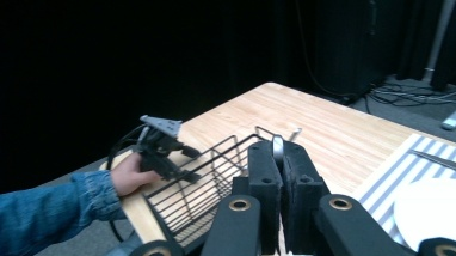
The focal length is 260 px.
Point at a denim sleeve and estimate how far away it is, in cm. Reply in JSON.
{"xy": [47, 213], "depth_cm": 45.5}
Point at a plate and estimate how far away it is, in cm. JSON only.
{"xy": [450, 208], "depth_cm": 42.2}
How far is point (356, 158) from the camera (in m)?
0.549
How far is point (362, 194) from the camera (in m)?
0.471
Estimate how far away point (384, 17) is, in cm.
169.8
